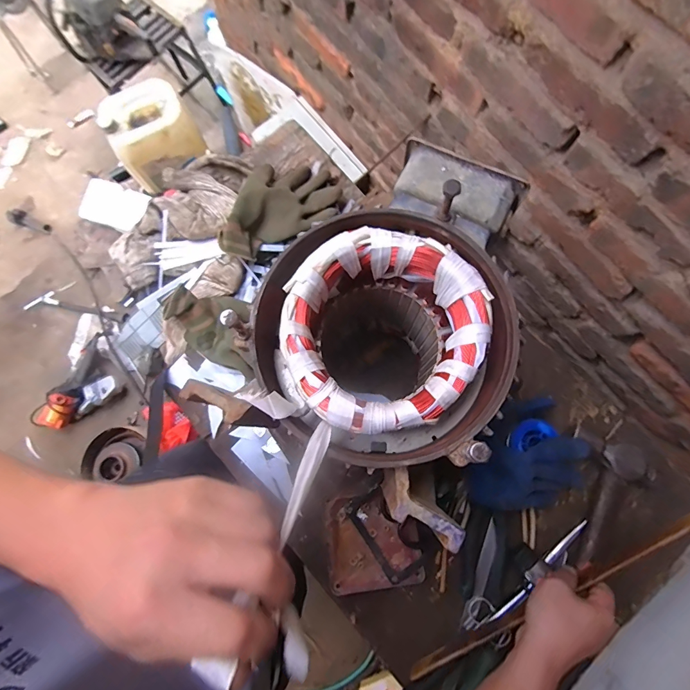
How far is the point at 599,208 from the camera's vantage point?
584 mm

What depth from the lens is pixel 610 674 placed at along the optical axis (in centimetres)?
52.7

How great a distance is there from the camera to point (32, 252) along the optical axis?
1667mm

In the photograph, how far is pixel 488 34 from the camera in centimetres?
54.8

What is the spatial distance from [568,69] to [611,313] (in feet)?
1.330

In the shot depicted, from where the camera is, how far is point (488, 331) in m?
0.309

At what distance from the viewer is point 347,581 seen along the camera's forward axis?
1.653ft

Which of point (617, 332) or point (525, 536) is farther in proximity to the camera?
point (617, 332)

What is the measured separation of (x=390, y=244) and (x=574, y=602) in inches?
15.41

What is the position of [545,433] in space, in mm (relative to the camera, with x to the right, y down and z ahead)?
(257, 114, 493)

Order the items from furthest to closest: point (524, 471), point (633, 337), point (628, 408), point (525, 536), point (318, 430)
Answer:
point (628, 408) → point (633, 337) → point (525, 536) → point (524, 471) → point (318, 430)

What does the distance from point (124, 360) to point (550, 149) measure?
143.1 cm

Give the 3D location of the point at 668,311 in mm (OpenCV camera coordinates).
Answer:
(504, -52, 597)

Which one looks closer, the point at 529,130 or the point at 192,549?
the point at 192,549

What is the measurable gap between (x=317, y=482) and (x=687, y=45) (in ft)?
2.108

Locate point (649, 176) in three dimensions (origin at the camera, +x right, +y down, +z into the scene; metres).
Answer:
(0.395, -0.218, 0.497)

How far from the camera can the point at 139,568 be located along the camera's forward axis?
18.3 centimetres

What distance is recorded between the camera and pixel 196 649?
17.1cm

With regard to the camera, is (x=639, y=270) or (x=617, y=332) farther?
(x=617, y=332)

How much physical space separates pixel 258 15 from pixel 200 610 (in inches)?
53.59

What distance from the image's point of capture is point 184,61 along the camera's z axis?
1690 millimetres

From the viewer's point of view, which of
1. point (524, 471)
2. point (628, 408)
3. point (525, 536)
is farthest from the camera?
point (628, 408)

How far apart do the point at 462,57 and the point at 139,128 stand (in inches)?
40.93
